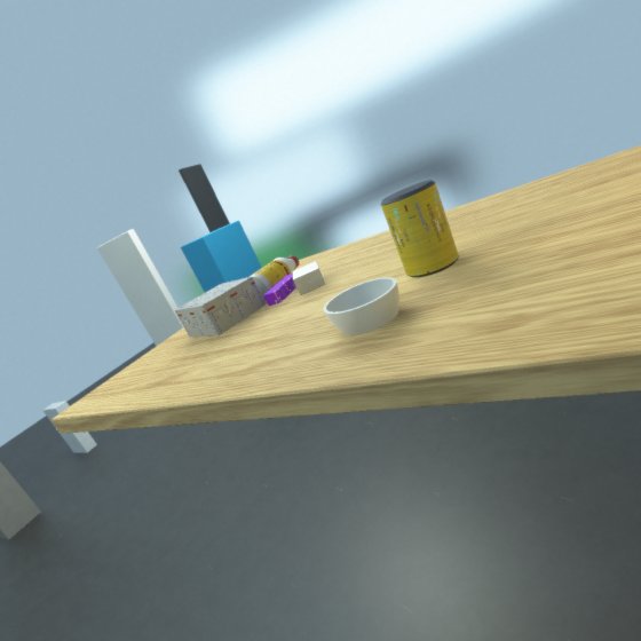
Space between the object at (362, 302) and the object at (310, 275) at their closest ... 216 mm
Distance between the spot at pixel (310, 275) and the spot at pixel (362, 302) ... 228 mm
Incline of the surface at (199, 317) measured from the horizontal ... 90°
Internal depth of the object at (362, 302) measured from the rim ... 28 mm
